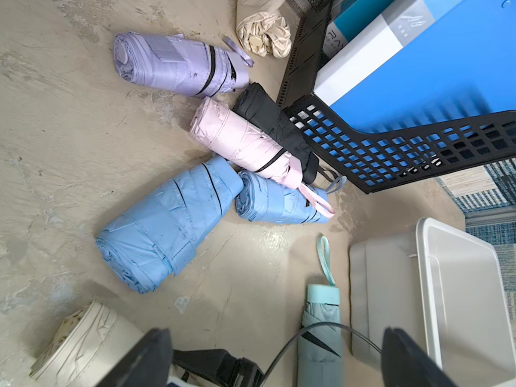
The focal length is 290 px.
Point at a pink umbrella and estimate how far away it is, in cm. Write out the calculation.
Position in the image: (219, 128)
Opposite edges: (258, 174), (277, 143)
Apparent size = sqrt((277 - 258)^2 + (174 - 143)^2) = 36 px
True size: about 4.5 cm
Distance from the camera = focal length * true size / apparent size = 290 * 4.5 / 36 = 36.2 cm
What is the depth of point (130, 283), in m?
0.263
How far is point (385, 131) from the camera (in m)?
0.454
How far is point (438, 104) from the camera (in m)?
0.413
